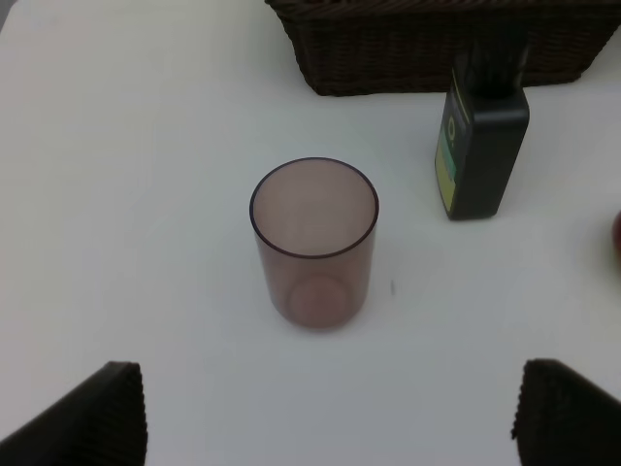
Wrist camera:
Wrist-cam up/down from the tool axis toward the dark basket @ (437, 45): up
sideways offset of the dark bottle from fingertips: right: 10.4 cm
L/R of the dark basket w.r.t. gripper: right
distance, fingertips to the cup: 25.0 cm
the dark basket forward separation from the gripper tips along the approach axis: 39.8 cm
